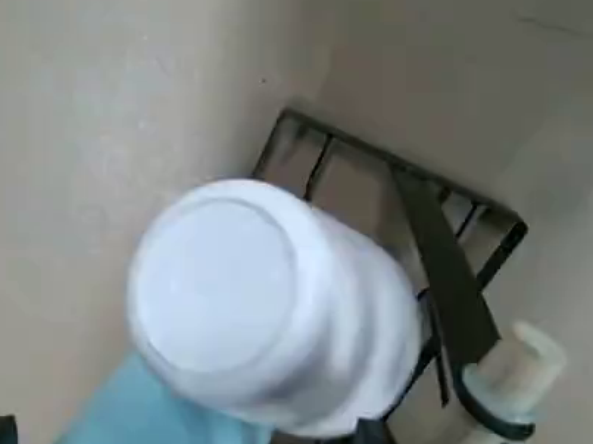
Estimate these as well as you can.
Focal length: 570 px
The real width of the white cup seen at [271, 313] is roughly 66 mm.
The actual distance between the drying rack seen at [464, 333] and the white cup seen at [271, 313] is close to 49 mm.
The length of the white cup seen at [271, 313] is about 97 mm.
